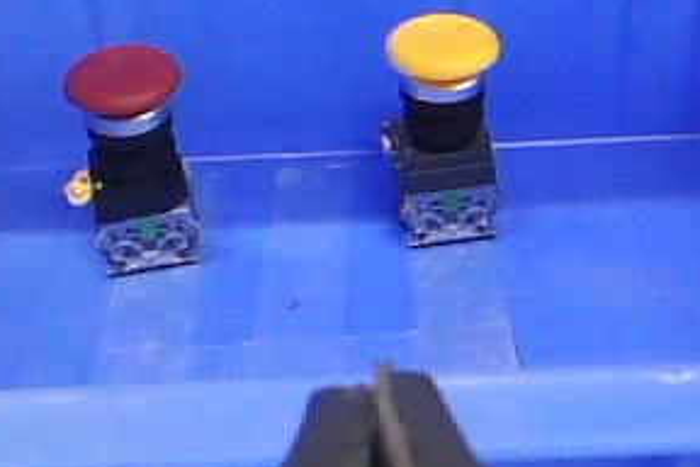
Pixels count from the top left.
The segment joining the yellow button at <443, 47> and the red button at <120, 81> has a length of 0.105 meters.
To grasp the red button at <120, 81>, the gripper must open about 0.037 meters.
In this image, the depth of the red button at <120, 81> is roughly 0.382 meters.
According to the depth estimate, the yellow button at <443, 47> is 0.388 meters from the camera.
